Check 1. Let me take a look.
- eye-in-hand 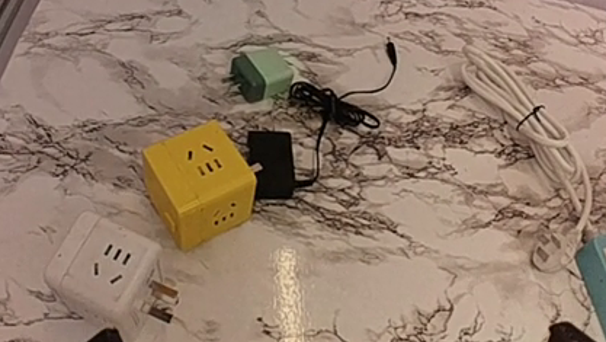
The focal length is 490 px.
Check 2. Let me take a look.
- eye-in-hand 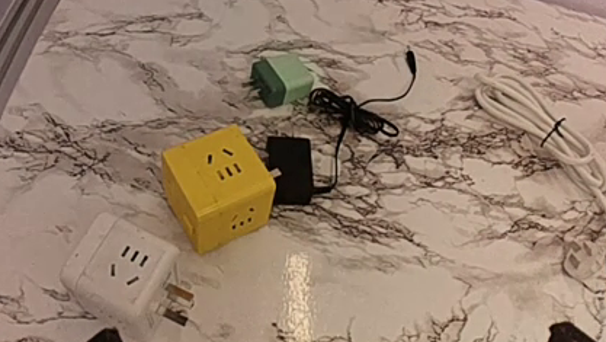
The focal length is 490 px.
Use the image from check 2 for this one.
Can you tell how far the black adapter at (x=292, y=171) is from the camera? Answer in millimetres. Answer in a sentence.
The camera is 374 millimetres from the black adapter at (x=292, y=171).
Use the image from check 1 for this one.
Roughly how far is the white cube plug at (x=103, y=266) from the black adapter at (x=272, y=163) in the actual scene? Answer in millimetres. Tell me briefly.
About 155 millimetres.
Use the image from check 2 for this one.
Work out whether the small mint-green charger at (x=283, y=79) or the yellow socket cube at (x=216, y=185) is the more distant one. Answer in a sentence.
It's the small mint-green charger.
